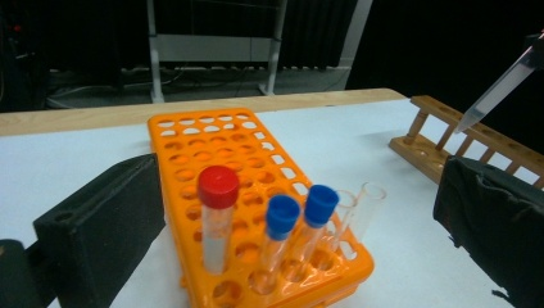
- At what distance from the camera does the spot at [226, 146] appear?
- 28.4 centimetres, roughly.
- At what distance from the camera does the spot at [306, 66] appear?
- 252.6 centimetres, roughly.
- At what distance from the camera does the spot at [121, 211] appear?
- 6.7 centimetres, roughly.
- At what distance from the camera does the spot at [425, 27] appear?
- 113.0 centimetres, roughly.
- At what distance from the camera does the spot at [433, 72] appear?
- 112.8 centimetres, roughly.
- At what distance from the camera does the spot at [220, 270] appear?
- 17.1 centimetres, roughly.
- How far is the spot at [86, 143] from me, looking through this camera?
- Depth: 32.7 centimetres.
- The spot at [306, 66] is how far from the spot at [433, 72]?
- Roughly 151.4 centimetres.
